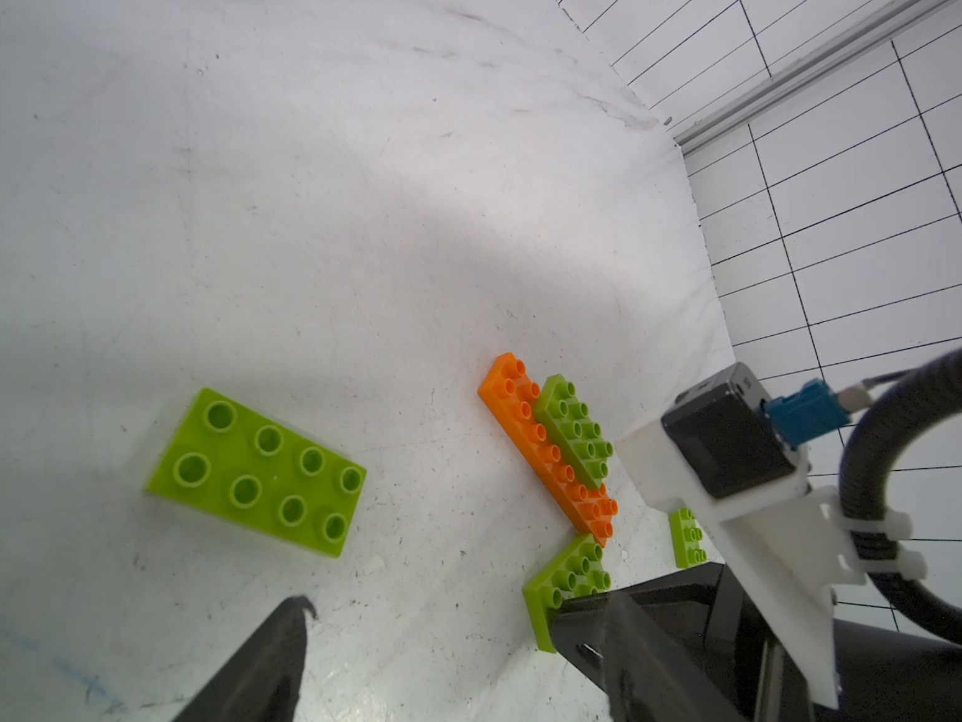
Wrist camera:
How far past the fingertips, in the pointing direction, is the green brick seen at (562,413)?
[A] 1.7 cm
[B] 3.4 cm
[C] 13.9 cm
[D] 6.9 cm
C
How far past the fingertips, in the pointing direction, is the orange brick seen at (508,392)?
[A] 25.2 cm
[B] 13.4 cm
B
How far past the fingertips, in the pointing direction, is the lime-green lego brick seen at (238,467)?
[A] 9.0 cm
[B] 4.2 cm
B
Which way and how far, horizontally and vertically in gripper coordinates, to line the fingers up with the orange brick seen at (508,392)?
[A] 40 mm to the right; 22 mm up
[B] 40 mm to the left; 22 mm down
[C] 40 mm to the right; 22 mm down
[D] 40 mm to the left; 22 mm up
C
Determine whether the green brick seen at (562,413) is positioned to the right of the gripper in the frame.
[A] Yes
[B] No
A
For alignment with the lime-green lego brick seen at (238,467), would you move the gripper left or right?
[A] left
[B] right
A
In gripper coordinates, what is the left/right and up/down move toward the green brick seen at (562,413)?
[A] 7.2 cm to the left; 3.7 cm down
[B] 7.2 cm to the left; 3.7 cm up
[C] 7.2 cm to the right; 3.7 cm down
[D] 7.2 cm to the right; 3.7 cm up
C
